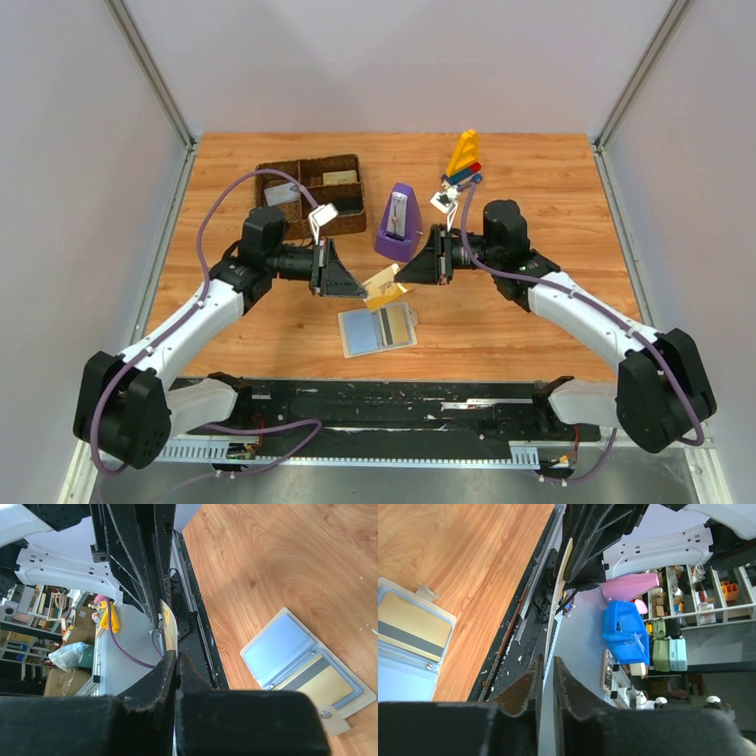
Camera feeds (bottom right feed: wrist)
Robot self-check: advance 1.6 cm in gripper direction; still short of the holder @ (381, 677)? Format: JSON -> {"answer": true}
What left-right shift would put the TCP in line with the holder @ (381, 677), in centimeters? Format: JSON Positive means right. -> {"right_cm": -17.6}
